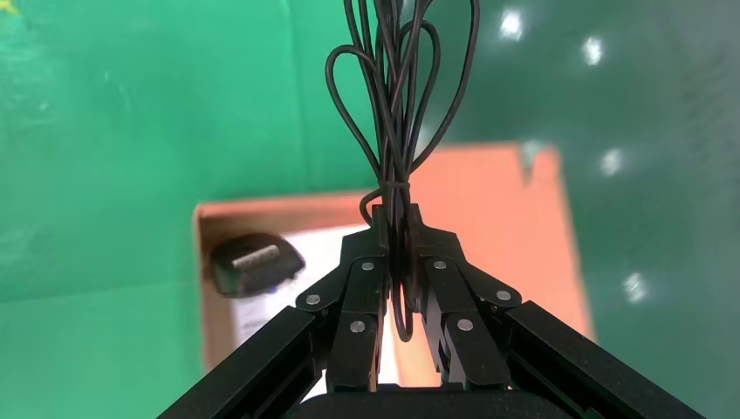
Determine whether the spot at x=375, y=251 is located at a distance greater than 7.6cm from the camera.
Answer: Yes
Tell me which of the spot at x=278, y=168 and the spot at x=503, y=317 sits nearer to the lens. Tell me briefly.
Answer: Going with the spot at x=503, y=317.
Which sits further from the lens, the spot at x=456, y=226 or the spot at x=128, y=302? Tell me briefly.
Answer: Probably the spot at x=456, y=226.
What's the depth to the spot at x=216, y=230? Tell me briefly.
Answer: 36.1cm.
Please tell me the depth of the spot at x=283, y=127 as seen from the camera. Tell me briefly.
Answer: 41.8cm.
